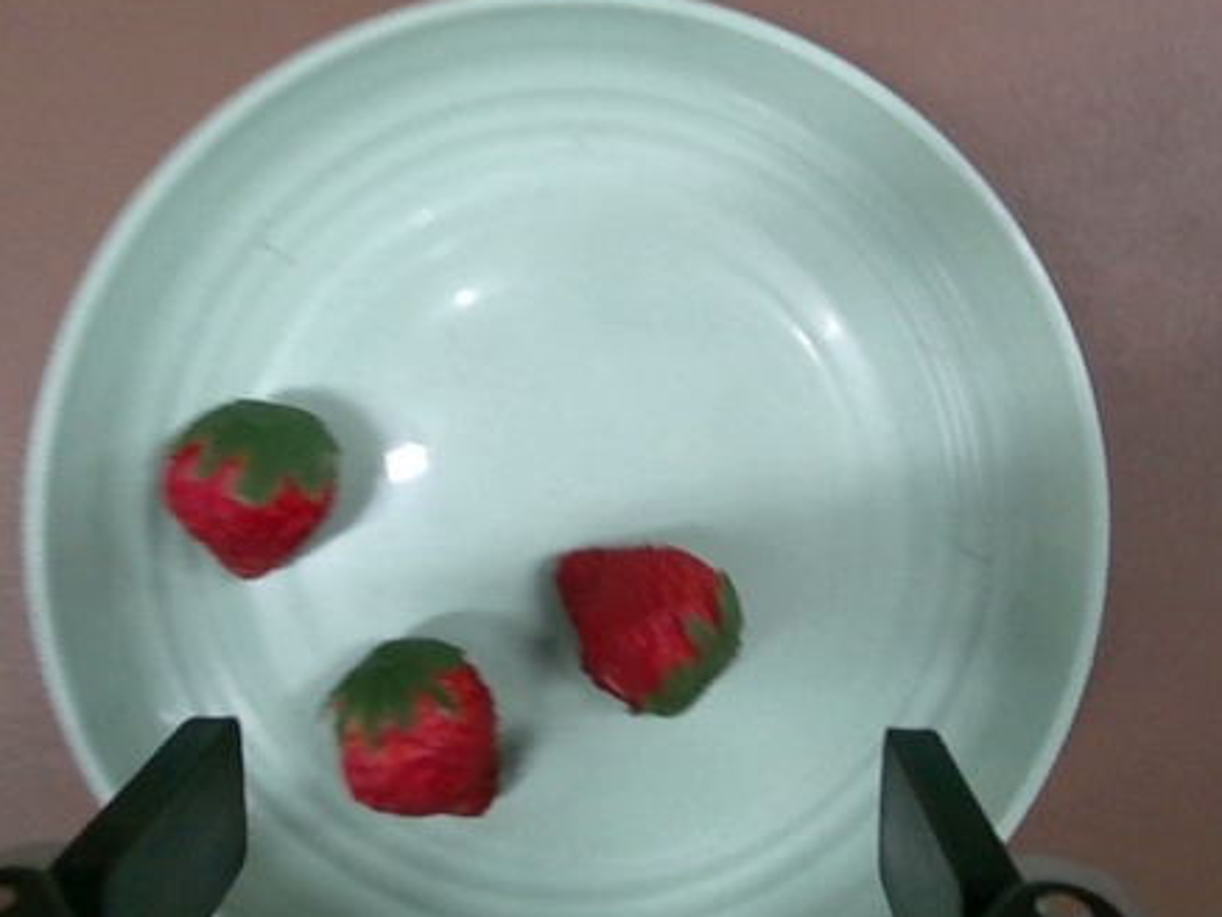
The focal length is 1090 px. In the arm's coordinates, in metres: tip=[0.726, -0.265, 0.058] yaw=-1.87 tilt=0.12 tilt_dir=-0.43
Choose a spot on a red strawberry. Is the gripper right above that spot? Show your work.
Red strawberry: at (652, 610)
Where the gripper would land: (578, 690)
Offset right in the picture ≈ 0.015 m
Offset up in the picture ≈ 0.020 m
Picture right, in the arm's axes = (cos(yaw), sin(yaw)) = (cos(-1.87), sin(-1.87)) = (-0.295, -0.956)
Picture up, in the arm's axes = (-sin(yaw), cos(yaw)) = (0.956, -0.295)
Move = offset right × picture right + offset up × picture up = 0.015 × (-0.295, -0.956) + 0.020 × (0.956, -0.295) = (0.015, -0.020) m
New position = tip + move = (0.726, -0.265) + (0.015, -0.020) = (0.741, -0.285) m
Distance to move = √(0.015² + (-0.020)²) = 0.025 m
Lined up (within 0.02 m)? 0.025 ≥ 0.02, so no
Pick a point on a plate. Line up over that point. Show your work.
Plate: at (608, 266)
Where the gripper would land: (578, 690)
Offset right in the picture ≈ 0.008 m
Offset up in the picture ≈ 0.086 m
Picture right, in the arm's axes = (cos(yaw), sin(yaw)) = (cos(-1.87), sin(-1.87)) = (-0.295, -0.956)
Picture up, in the arm's axes = (-sin(yaw), cos(yaw)) = (0.956, -0.295)
Move = offset right × picture right + offset up × picture up = 0.008 × (-0.295, -0.956) + 0.086 × (0.956, -0.295) = (0.080, -0.033) m
New position = tip + move = (0.726, -0.265) + (0.080, -0.033) = (0.806, -0.298) m
Distance to move = √(0.080² + (-0.033)²) = 0.087 m
Lined up before moving (within 0.02 m)? 0.087 ≥ 0.02, so no
